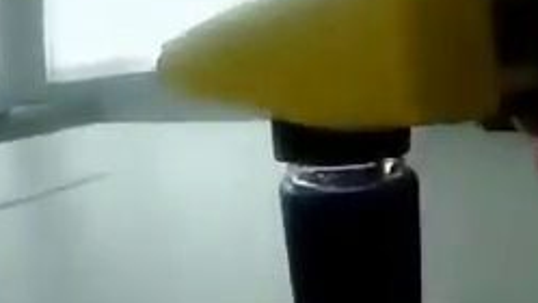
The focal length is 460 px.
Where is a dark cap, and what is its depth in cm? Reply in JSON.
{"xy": [307, 146], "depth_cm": 8.8}
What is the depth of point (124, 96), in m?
1.72
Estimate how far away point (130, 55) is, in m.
1.68
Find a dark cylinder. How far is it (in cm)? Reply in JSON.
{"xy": [351, 193], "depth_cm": 8.8}
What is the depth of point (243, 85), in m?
0.08
